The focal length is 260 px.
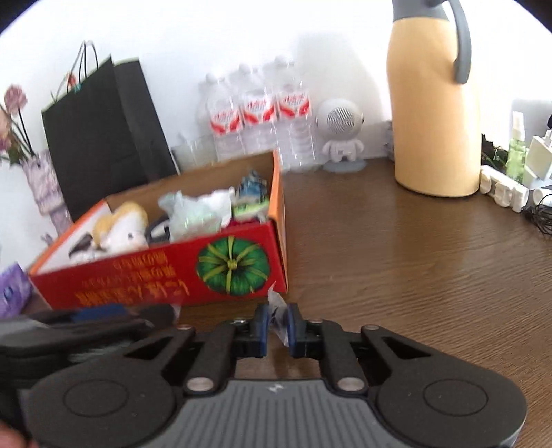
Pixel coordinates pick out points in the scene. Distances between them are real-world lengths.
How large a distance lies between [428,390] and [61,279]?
1.020 ft

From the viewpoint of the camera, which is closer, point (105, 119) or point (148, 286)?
point (148, 286)

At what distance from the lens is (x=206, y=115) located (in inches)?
17.14

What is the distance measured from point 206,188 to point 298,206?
5.81 inches

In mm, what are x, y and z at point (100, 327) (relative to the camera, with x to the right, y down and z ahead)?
(-88, 39, 100)

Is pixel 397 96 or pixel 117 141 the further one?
pixel 117 141

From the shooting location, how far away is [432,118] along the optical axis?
0.24m

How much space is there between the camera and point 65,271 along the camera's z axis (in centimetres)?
19.4

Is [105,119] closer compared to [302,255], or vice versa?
[302,255]

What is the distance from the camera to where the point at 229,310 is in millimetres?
207

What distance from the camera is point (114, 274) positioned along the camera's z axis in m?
0.20

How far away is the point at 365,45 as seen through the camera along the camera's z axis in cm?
35.0

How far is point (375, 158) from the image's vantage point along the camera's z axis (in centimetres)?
46.7

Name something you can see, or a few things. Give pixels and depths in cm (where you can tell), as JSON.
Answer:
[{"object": "red cardboard box", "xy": [173, 272], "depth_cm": 19.5}, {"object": "clear plastic sachet", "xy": [278, 310]}]

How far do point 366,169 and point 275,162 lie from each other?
0.21 m

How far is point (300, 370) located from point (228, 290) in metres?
0.09

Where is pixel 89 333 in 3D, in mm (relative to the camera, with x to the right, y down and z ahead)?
(-89, 40, 92)

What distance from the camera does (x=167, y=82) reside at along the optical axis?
1.296 ft
